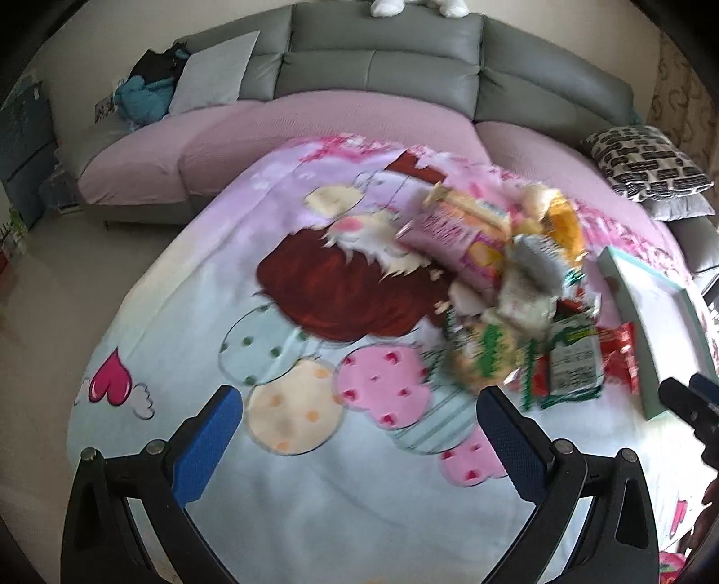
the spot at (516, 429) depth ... 0.074 m
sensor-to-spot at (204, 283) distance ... 0.194 m
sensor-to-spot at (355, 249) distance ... 0.228 m
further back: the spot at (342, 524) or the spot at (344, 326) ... the spot at (344, 326)
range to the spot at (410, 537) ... 0.107 m
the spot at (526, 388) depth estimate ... 0.162 m
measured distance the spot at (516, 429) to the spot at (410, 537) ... 0.090 m
